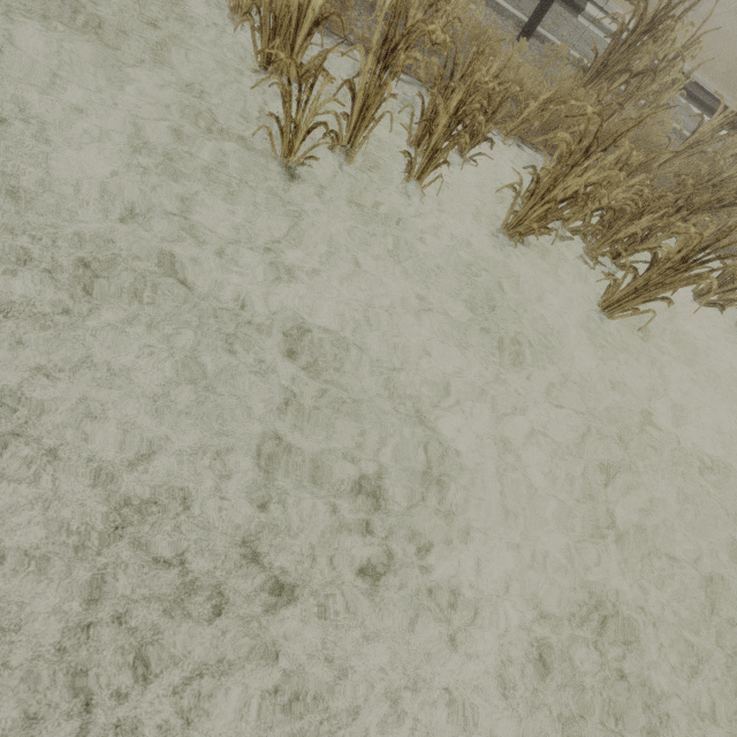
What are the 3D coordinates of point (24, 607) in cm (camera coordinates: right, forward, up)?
(-184, 197, -128)

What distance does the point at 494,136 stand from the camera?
5801mm

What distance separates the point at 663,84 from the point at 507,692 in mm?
8965

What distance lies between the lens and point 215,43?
436 centimetres

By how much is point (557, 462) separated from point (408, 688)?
2577mm

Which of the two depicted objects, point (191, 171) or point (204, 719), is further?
point (191, 171)

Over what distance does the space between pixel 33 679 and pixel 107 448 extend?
3.90 ft

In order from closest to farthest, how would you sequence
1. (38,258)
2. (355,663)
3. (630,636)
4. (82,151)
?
(355,663)
(38,258)
(82,151)
(630,636)

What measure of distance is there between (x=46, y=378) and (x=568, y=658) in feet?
14.9

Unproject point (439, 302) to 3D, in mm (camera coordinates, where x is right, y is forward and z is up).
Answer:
(812, 4227, 759)

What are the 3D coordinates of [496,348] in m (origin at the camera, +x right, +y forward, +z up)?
(1.50, 4.31, 0.24)

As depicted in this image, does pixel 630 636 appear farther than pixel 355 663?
Yes

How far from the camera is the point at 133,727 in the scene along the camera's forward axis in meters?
1.96

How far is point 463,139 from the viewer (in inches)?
145

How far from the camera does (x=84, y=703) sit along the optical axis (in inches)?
75.7

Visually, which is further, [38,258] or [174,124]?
[174,124]

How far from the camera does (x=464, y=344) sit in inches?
162

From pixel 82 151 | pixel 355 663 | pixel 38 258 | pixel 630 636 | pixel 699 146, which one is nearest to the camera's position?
pixel 355 663

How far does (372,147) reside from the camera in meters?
4.86

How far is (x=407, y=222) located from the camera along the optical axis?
4.55 meters

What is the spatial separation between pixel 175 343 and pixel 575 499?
4.11 meters

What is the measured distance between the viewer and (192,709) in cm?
208

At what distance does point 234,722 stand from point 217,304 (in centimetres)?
281
